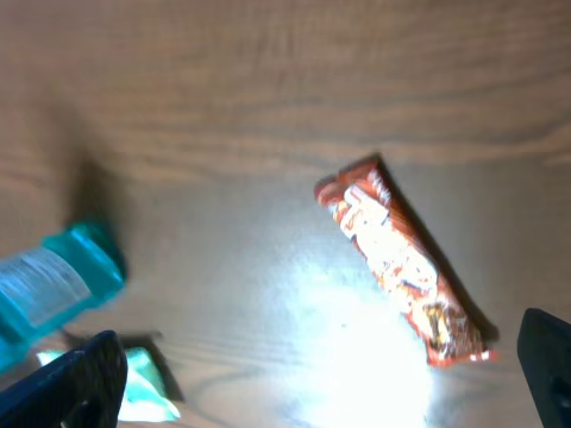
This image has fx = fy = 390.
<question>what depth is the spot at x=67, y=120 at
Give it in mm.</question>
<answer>344 mm</answer>
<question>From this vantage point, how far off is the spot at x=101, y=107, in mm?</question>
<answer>331 mm</answer>
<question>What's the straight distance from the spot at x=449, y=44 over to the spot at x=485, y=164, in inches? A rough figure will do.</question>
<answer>3 in</answer>
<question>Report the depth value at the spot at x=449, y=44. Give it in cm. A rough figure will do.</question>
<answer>25 cm</answer>
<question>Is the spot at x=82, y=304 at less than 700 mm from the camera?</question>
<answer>yes</answer>
